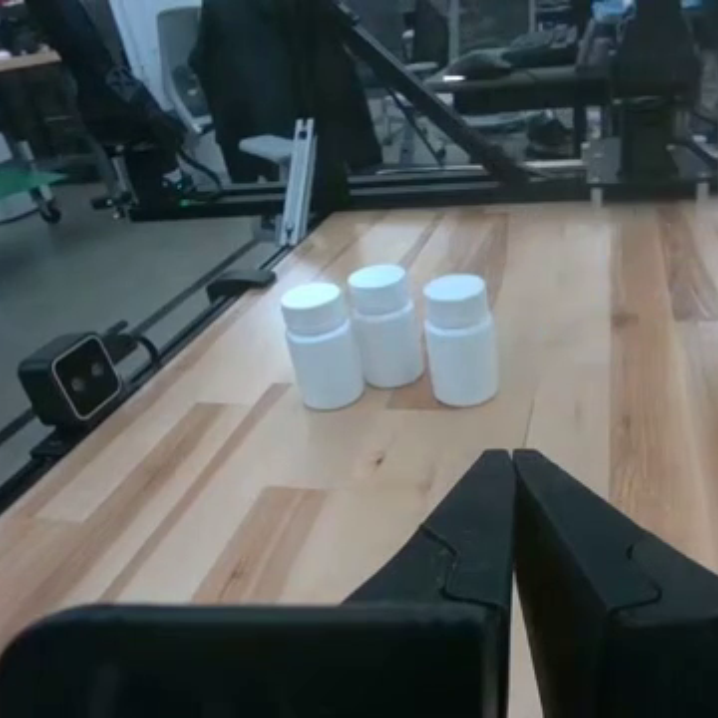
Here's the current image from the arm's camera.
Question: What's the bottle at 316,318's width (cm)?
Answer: about 3.9 cm

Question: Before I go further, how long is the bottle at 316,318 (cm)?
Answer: about 7.7 cm

